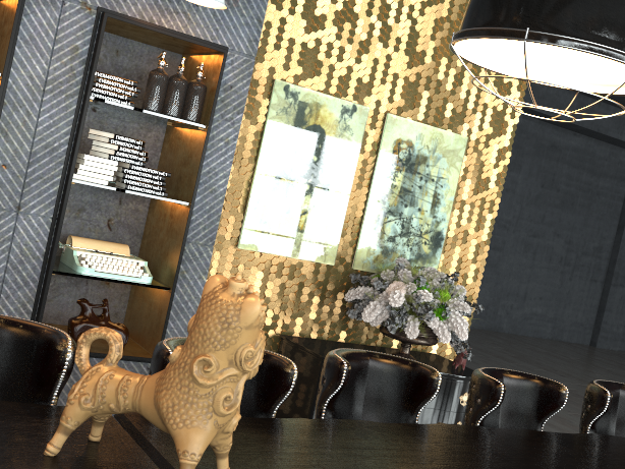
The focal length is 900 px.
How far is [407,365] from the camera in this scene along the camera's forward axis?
3.61 metres

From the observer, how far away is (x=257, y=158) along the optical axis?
565 centimetres

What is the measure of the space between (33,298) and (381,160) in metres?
2.42

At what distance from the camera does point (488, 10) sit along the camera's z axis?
2.41 m

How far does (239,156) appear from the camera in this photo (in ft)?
18.3

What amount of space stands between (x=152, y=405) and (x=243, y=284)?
1.19 ft

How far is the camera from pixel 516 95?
6.58m

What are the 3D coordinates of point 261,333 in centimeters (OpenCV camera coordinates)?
(-12, 23, 214)

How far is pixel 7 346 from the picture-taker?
2.75 m

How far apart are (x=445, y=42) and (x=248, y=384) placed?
12.4 feet

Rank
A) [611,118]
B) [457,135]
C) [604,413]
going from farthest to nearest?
1. [611,118]
2. [457,135]
3. [604,413]

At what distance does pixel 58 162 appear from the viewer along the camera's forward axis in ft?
15.8

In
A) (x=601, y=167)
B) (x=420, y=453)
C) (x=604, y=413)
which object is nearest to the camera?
(x=420, y=453)

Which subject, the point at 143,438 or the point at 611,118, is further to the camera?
the point at 611,118

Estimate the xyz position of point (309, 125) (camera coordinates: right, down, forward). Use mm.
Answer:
(-14, -692, 5756)

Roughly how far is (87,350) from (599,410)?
262 centimetres

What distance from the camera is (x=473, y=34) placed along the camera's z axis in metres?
2.42

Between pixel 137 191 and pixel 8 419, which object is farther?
pixel 137 191

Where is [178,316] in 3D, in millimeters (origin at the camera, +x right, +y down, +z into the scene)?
(-769, 476, 5263)

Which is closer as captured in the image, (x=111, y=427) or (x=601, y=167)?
(x=111, y=427)

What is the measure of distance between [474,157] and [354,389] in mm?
3323

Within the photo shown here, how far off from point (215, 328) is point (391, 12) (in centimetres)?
431

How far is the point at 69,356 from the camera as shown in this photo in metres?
2.66
